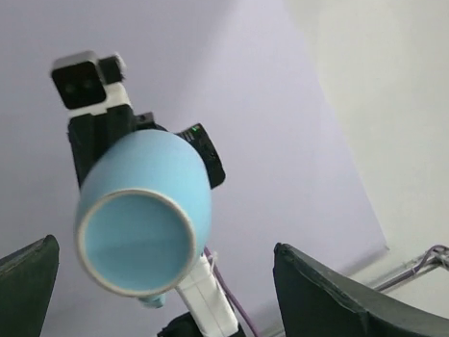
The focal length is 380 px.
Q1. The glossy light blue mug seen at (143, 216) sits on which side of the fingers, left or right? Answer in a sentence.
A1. The answer is left.

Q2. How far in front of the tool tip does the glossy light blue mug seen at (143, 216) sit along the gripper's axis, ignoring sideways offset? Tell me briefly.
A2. Roughly 2.0 cm ahead of the tips.

